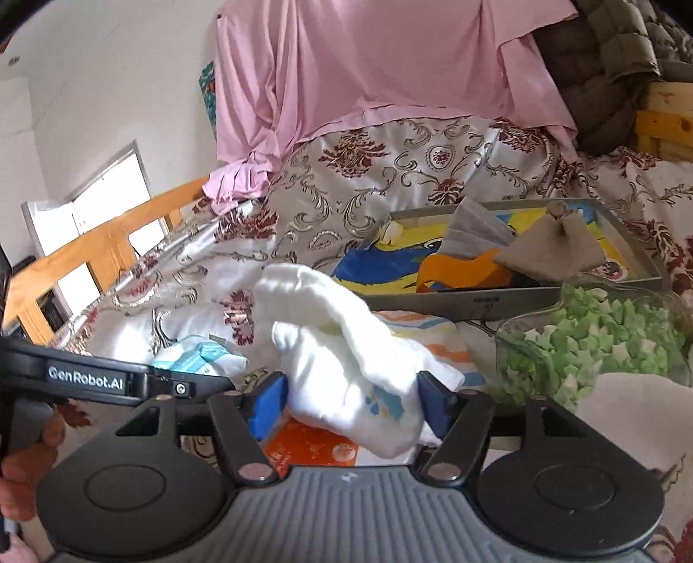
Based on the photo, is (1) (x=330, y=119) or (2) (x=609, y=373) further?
(1) (x=330, y=119)

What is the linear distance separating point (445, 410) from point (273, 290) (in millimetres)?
98

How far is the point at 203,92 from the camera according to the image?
3.346 ft

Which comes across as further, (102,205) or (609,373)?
(102,205)

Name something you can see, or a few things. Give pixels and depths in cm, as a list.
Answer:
- white cloth (347, 360): 13.4 cm
- tray (511, 299): 25.5 cm

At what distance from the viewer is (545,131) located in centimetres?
54.3

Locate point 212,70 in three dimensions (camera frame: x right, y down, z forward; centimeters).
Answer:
(-55.0, -91.7, 94.8)

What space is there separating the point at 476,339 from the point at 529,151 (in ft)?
1.56

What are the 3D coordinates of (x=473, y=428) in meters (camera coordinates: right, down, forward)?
(0.030, 0.032, 0.071)

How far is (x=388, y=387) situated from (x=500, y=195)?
19.25 inches

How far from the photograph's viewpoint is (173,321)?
30.4 centimetres

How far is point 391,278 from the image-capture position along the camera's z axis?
0.40m

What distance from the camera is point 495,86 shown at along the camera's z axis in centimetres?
71.6

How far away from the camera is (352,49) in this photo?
78.4cm

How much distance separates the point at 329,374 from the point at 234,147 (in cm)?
114.8

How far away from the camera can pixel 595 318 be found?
176mm

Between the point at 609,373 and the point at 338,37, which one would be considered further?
the point at 338,37

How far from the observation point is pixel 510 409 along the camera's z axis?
80 millimetres
